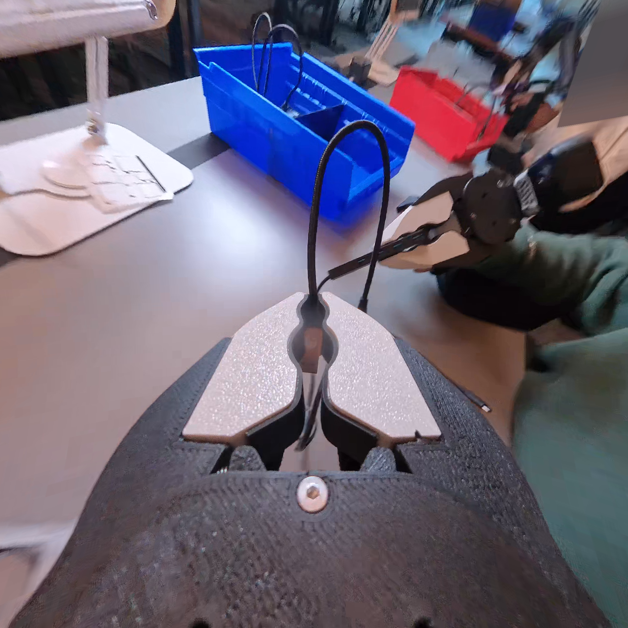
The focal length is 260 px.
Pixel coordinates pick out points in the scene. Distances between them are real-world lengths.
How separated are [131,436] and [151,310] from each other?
24.0 cm

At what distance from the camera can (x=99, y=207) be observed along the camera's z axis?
306 millimetres

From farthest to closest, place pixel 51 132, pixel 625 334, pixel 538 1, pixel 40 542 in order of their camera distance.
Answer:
pixel 538 1, pixel 51 132, pixel 625 334, pixel 40 542

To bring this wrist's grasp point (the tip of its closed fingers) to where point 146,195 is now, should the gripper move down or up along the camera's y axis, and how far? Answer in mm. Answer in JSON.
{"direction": "up", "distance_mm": 140}

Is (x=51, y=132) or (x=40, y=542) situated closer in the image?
(x=40, y=542)

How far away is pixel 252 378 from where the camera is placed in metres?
0.079

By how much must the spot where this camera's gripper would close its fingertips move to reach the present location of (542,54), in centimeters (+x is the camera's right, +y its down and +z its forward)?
(72.9, -81.9, 69.6)

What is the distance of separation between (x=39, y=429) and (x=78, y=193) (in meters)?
0.259

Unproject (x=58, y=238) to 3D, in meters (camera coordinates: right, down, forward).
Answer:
(-0.267, -0.079, 0.275)

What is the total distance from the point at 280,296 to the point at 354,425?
0.263 metres

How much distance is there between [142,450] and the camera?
2.38 inches

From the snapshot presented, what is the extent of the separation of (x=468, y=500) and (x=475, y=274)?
0.436m

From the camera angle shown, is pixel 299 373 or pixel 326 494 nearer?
pixel 326 494

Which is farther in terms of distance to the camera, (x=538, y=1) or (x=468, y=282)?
(x=538, y=1)

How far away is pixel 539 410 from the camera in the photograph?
0.302 metres

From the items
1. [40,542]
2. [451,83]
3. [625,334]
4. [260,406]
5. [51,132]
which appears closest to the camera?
[260,406]

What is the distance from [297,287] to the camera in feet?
1.100

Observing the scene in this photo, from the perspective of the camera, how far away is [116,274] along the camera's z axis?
0.277 m

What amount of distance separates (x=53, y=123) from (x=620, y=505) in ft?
2.442

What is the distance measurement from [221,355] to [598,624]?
3.69 inches

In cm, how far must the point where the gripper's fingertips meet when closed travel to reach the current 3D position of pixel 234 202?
30.4

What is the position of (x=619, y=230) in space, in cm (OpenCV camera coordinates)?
(93.9, -25.7, 80.9)

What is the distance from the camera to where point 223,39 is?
2.489m

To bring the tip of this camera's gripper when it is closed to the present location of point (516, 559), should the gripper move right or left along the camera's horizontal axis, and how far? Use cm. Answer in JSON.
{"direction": "right", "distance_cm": 3.3}

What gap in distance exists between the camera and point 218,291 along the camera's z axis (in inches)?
11.81

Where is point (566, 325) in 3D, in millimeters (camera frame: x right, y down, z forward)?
(409, 19, 427)

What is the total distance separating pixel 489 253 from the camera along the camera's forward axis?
0.278 meters
